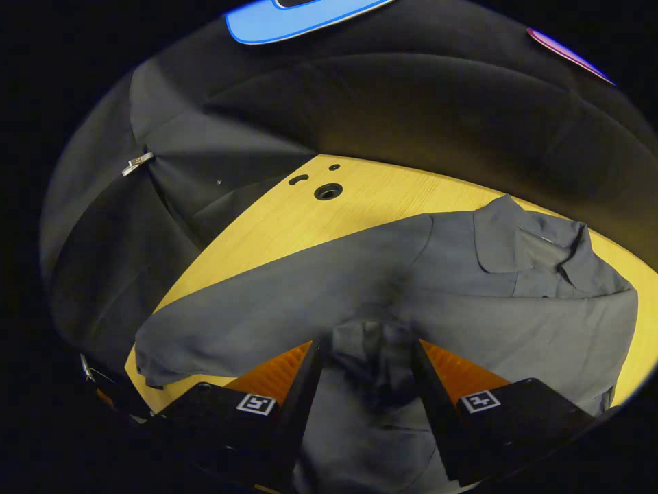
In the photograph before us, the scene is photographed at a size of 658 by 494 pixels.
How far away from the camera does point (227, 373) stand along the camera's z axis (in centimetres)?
22.0

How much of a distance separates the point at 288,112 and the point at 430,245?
0.389m

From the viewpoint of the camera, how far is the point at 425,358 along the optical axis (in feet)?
0.347

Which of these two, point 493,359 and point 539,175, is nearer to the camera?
point 493,359

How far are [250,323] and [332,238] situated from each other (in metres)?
0.182

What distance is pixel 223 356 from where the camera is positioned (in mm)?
236

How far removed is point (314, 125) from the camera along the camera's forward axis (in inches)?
15.14

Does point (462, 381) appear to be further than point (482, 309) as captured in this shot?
No

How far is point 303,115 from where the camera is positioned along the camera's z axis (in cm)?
35.8

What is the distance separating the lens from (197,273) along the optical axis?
0.415 metres

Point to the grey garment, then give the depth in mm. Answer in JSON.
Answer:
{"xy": [469, 301], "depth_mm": 198}

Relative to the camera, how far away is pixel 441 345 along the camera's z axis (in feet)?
0.595

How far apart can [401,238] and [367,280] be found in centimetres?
8.0

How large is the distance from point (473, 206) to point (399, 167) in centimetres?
18.4

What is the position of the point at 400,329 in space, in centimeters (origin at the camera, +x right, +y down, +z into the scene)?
(7.2, 9.8, 20.5)

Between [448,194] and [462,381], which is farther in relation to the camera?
[448,194]

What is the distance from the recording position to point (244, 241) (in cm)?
40.8

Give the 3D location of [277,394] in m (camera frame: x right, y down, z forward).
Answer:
(-0.027, 0.076, 0.079)
